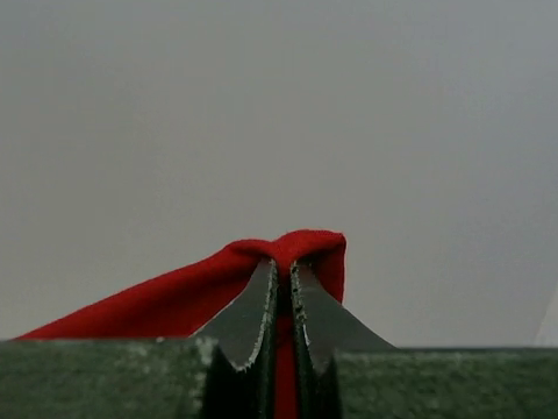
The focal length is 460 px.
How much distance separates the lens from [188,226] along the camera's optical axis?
1.907ft

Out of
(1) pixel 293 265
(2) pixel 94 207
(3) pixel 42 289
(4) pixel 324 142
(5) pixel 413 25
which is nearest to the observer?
(1) pixel 293 265

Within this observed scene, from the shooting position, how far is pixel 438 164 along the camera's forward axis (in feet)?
1.678

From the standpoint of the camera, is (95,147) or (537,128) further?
(95,147)

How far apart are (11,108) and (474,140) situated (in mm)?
523

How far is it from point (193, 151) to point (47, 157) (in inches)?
7.13

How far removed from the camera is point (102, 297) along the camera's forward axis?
0.647 metres

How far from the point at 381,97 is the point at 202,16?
201mm

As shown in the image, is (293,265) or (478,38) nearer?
(293,265)

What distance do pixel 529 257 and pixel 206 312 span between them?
51.9 cm

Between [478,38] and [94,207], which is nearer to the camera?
[478,38]

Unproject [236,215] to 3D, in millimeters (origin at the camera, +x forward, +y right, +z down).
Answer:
(567, -52, 8)

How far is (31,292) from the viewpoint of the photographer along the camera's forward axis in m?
0.660

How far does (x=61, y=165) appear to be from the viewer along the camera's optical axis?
0.554m

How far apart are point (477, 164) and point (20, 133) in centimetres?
52.9

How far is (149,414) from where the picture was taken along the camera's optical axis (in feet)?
0.103

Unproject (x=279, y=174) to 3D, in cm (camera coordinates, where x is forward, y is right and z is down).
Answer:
(53.3, 0.1, -4.1)

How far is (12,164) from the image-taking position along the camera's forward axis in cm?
56.1

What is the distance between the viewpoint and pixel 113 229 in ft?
1.953

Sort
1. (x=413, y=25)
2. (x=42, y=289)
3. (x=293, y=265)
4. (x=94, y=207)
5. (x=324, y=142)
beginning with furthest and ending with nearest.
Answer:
(x=42, y=289)
(x=94, y=207)
(x=324, y=142)
(x=413, y=25)
(x=293, y=265)

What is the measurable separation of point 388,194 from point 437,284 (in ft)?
0.471

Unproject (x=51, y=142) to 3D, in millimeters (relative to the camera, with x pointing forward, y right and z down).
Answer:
(539, -267, -79)

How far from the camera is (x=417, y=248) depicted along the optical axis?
56.3cm
